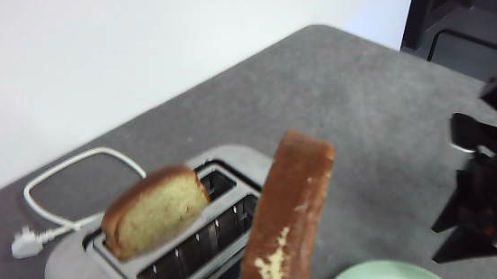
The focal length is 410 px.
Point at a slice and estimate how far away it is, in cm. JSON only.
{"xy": [158, 208], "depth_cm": 38.2}
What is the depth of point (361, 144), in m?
0.777
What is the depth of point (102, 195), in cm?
66.7
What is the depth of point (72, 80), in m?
0.683
